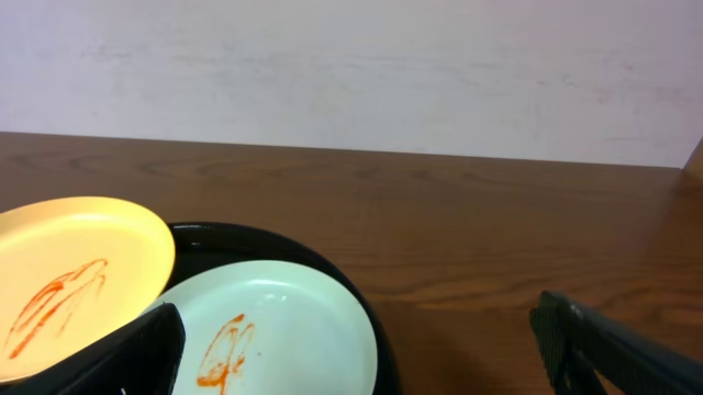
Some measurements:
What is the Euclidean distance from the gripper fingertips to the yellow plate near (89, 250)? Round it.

Approx. 33cm.

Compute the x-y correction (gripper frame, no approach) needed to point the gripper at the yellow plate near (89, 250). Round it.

24cm to the left / 11cm down.

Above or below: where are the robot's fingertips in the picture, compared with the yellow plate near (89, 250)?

Below.

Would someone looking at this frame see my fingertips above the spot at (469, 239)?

No.

